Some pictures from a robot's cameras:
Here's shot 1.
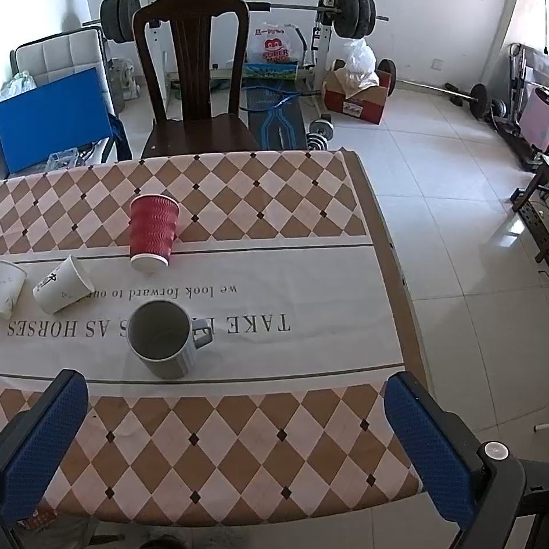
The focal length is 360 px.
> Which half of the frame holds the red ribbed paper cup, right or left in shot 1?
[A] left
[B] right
[A]
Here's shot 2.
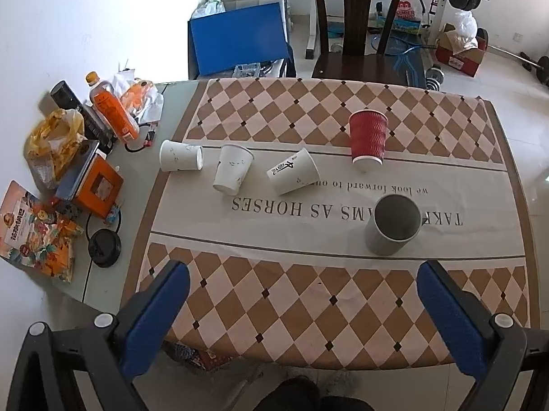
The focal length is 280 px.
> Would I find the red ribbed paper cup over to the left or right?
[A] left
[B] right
[B]
